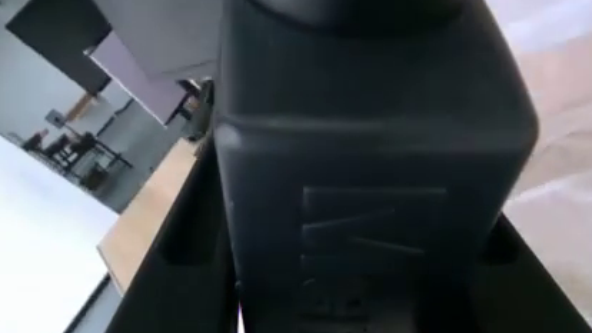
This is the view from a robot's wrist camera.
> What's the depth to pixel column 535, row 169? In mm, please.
Roughly 262 mm from the viewpoint.
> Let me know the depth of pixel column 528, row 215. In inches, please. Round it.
Pixel column 528, row 215 sits about 10 in away.
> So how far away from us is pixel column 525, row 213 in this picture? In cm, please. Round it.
About 25 cm from the camera.
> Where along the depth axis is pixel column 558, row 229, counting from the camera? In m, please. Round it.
Pixel column 558, row 229 sits about 0.24 m away.
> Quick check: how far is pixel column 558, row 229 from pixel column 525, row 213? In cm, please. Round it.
Somewhere around 2 cm.
